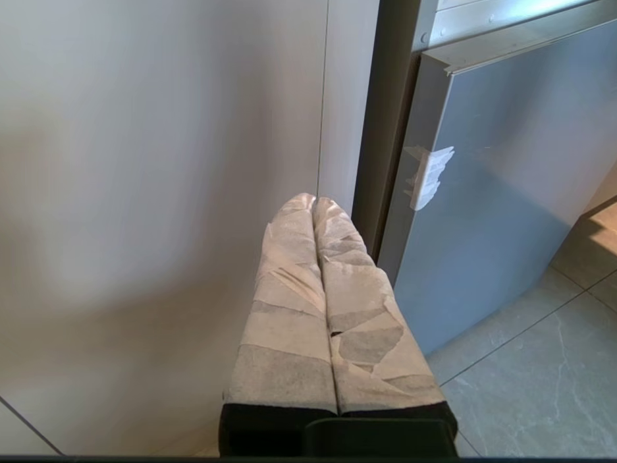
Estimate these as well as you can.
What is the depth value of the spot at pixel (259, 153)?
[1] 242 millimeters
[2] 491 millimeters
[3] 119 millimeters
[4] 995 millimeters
[2]
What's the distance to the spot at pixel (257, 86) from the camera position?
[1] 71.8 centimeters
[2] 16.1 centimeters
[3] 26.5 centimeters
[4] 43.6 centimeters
[4]
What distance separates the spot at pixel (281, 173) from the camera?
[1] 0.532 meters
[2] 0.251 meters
[1]
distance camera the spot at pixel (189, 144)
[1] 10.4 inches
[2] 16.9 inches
[2]
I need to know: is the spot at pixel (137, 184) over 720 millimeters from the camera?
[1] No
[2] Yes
[1]
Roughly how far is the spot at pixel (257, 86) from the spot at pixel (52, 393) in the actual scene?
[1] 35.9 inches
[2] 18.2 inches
[2]
